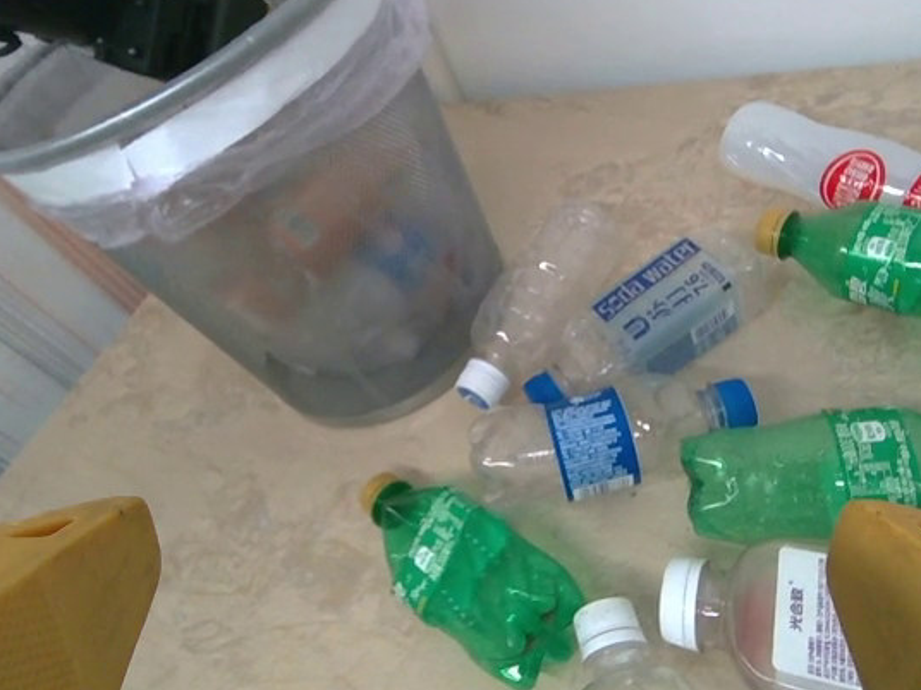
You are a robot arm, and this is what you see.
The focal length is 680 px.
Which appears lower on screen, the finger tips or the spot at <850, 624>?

The spot at <850, 624>.

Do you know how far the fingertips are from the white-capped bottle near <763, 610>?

254 mm.

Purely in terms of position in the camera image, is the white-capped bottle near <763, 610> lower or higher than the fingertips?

Lower.

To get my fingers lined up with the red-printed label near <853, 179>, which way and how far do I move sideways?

Right by 228 mm.

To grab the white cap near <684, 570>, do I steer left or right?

Right.

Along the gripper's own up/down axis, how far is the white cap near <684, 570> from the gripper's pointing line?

Down by 188 mm.

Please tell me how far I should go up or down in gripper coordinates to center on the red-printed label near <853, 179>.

Down by 58 mm.

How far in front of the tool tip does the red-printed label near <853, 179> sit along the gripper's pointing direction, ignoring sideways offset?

347 mm.

